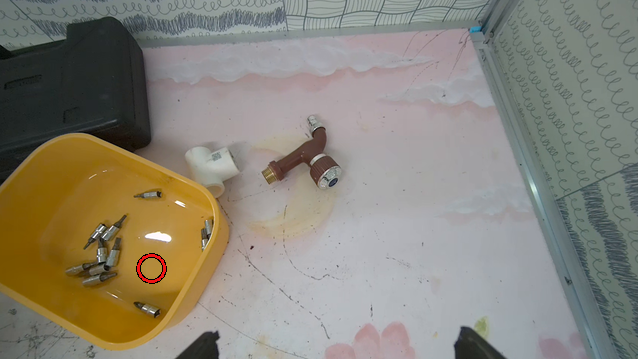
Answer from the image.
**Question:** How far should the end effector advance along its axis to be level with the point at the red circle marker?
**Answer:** 18 centimeters

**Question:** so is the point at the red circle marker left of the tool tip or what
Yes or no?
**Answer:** Yes

